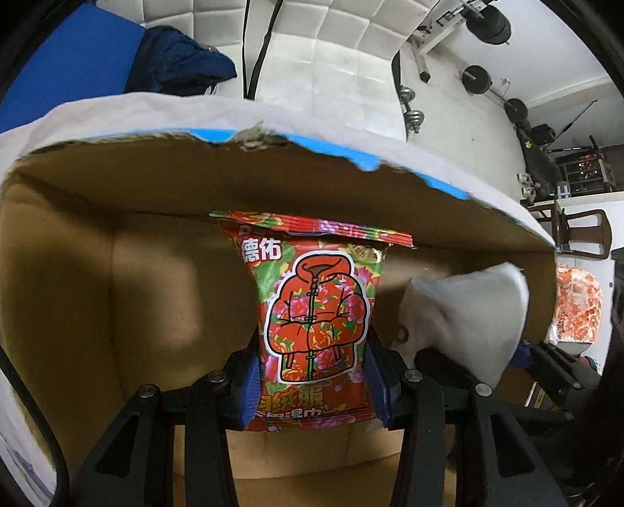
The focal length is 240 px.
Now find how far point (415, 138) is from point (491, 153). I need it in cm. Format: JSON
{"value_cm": 90.5}
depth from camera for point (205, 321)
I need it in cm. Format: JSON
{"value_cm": 14.9}
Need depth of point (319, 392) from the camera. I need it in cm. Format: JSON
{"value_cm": 9.8}
